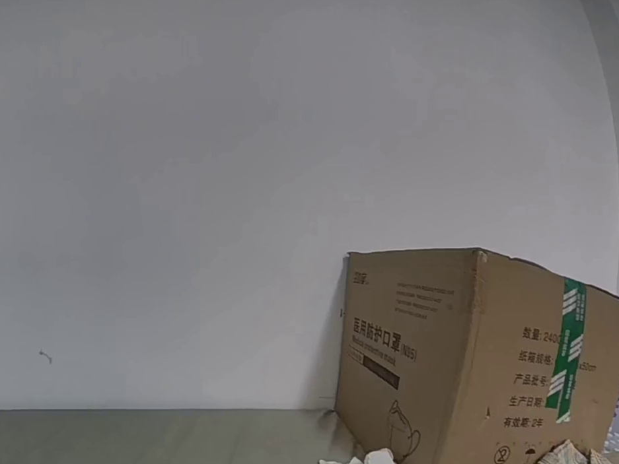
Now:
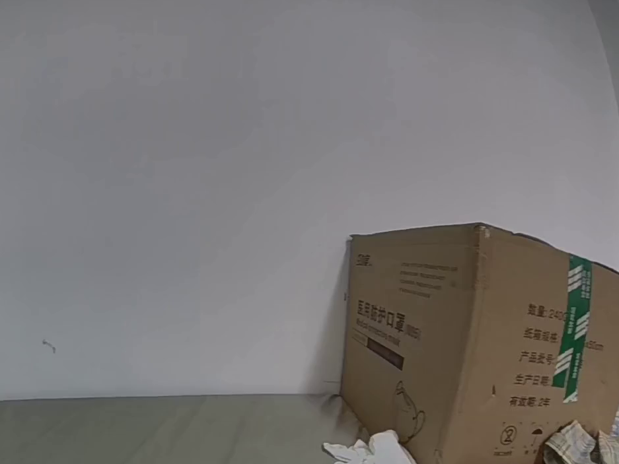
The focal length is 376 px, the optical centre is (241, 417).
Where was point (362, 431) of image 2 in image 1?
[357, 449]
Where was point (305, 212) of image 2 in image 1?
[304, 230]
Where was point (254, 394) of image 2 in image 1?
[250, 409]
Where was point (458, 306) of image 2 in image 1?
[455, 329]
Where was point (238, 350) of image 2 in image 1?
[235, 365]
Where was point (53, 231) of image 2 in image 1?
[53, 241]
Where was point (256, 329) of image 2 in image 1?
[253, 345]
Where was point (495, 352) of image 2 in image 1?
[490, 374]
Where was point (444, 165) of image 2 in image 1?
[442, 185]
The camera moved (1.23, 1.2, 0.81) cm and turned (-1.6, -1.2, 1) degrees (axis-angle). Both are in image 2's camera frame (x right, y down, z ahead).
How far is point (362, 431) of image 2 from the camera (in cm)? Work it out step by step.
Same point in image 1: (357, 449)
Lens distortion: small
With the camera's turn undone = (357, 449) rotated by (1.6, 1.2, -1) degrees = (366, 437)
Shift in y = 437 - 431 = 6 px, too small to triangulate
Depth by eye: about 92.9 cm
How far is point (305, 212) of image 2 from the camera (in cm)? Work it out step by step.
Same point in image 1: (304, 230)
Lens distortion: too large to triangulate
Depth by eye: about 98.1 cm
